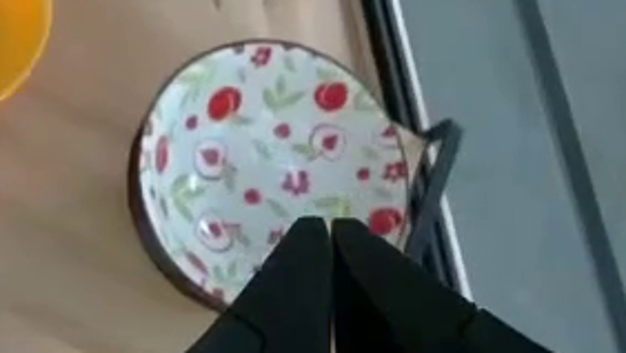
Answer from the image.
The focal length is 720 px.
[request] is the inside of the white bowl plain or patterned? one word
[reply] Patterned
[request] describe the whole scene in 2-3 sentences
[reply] A round white bowl with red fruit and flower designs sits on a light wood-coloured surface, with dark gripper fingers reaching over its lower edge. Part of an orange-yellow round object shows in the top left corner. A grey surface with dark and light edging runs down the right side.
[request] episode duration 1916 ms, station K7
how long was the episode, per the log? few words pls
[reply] 1916 ms
[request] I'd like the distance from the camera to the spot at (127, 311).
[reply] 34.4 centimetres from the camera.
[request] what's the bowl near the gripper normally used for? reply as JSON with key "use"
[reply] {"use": "holding or serving food"}
